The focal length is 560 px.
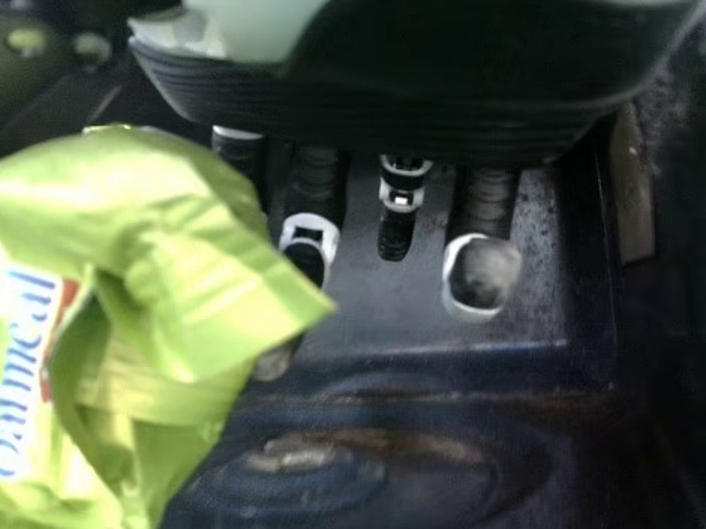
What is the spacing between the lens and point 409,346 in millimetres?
371

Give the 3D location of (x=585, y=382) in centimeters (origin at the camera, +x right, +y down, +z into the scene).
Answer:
(13.6, 6.9, 30.6)

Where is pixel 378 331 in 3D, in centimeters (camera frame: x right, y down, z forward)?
(1.7, 4.6, 38.2)

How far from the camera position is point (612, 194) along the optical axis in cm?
25.3

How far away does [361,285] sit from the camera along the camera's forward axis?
389 millimetres

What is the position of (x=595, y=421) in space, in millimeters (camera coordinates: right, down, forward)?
(110, 71, 234)

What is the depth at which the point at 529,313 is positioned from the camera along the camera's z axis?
34.3 centimetres

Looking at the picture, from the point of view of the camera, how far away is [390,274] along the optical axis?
0.38 m

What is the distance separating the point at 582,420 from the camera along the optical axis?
0.796ft

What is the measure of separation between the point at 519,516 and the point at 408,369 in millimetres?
214

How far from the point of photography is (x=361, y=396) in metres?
0.36

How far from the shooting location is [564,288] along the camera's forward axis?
0.33m

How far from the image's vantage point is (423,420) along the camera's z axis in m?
0.30
